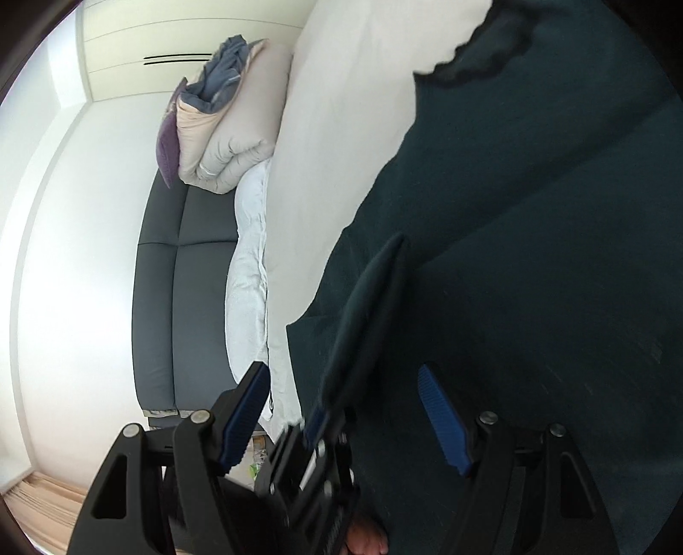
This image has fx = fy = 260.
Which is nearest the camera out of the point at (562,391) and the point at (157,120)? point at (562,391)
5 centimeters: is the point at (456,132) farther than that from the camera? Yes.
what depth is the cloth near (534,214) at
Answer in cm. 8.3
Give me the range from the camera to the point at (496,153). Answer in cm. 9.9
Work out how far the point at (222,302) is from the cloth near (534,214). Answer in cm. 130.4
Now find how far the point at (186,185) is from the point at (157,120). Answer in cm. 107.7
Give the 3D distance separating the point at (456,132) and the point at (171,220). Answer in cm. 153.7
Where along the depth axis is the point at (171,220), counting from the camera? Answer in cm. 121.6
